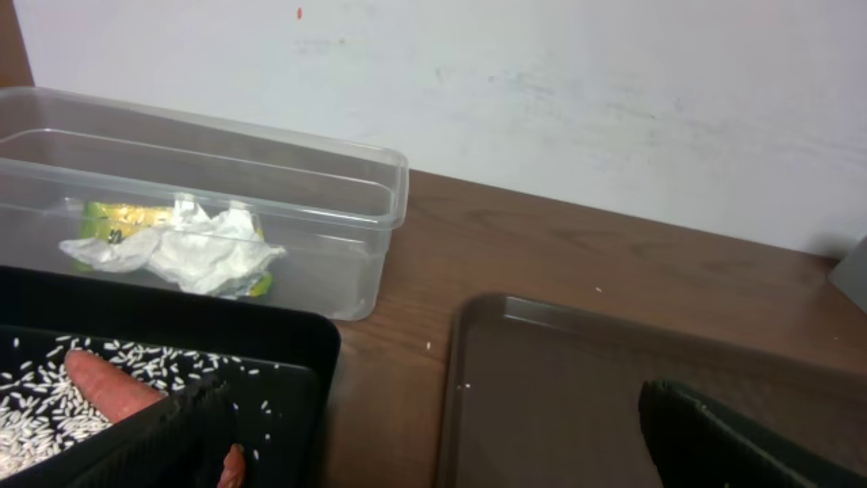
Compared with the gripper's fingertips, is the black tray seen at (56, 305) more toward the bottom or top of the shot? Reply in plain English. The black tray seen at (56, 305) is nearer the top of the shot than the gripper's fingertips.
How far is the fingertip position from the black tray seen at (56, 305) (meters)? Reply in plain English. The Euclidean distance from the gripper fingertips to the black tray seen at (56, 305) is 0.296 meters.
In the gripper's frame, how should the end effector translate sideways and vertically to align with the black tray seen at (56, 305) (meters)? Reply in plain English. To center the black tray seen at (56, 305) on the tool axis, the gripper moves 0.238 meters to the left and 0.082 meters down.
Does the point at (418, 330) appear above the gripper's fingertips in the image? Yes.
